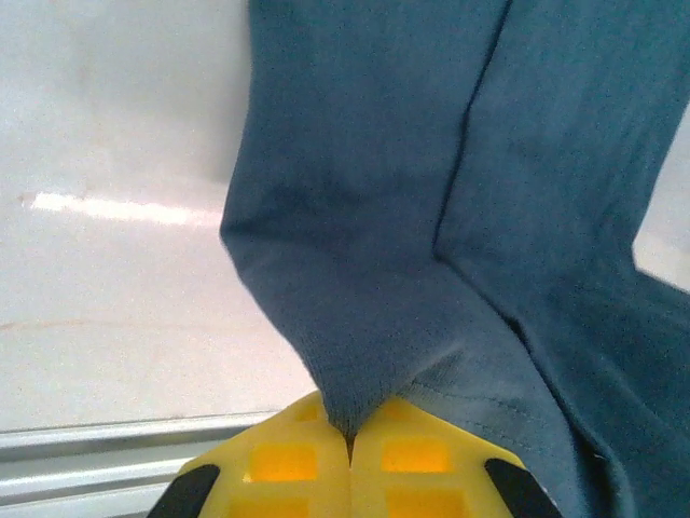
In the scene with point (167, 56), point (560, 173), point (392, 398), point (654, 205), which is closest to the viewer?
point (392, 398)

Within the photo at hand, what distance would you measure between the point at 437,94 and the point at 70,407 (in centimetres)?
19.4

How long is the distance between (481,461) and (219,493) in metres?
0.04

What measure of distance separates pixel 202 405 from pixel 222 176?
0.11 metres

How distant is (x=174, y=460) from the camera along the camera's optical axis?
213 millimetres

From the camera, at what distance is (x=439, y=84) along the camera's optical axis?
0.15 meters

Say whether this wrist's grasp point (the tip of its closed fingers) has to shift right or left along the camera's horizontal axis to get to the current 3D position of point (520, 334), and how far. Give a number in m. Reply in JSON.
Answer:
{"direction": "right", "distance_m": 0.083}

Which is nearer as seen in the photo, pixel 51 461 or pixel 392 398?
pixel 392 398

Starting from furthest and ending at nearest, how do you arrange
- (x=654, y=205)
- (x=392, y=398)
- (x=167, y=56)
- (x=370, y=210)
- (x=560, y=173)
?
(x=654, y=205) → (x=560, y=173) → (x=370, y=210) → (x=167, y=56) → (x=392, y=398)

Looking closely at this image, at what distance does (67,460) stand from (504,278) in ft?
0.72

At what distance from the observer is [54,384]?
0.17m

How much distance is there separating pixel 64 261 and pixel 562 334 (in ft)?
0.73

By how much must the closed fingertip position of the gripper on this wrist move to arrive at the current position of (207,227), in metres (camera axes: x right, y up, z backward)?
(-0.052, 0.046, -0.061)

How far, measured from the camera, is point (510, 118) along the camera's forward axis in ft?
0.56

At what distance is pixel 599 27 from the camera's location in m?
0.17

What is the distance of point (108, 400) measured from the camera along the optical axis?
0.18m

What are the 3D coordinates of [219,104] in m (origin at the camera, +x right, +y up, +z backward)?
(-0.040, 0.049, -0.134)

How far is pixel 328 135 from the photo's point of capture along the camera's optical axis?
146mm

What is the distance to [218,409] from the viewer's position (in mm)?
205

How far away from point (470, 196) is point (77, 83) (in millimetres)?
146

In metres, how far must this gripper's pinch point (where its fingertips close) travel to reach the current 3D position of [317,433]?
0.02

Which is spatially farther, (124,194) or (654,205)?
(654,205)

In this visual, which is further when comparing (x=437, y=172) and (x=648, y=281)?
(x=648, y=281)

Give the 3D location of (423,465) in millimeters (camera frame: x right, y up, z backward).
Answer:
(13, -36, -73)

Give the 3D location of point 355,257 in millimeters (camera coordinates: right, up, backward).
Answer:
(4, 0, -161)

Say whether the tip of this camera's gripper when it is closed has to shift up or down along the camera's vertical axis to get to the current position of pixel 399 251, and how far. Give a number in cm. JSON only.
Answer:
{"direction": "up", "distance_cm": 3.8}

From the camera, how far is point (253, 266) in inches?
5.57
